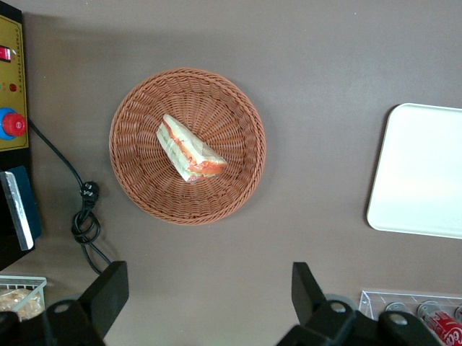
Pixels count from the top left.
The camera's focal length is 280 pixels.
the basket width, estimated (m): 0.291
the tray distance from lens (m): 0.572
